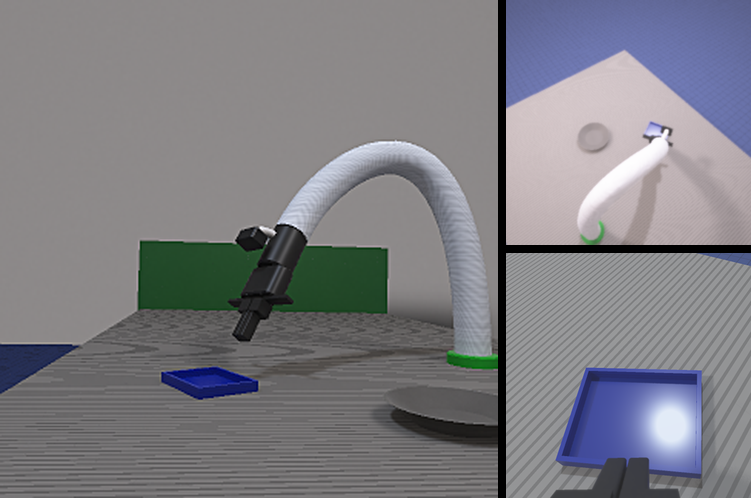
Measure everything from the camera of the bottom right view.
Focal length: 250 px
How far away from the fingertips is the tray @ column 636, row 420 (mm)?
My estimate: 82mm.
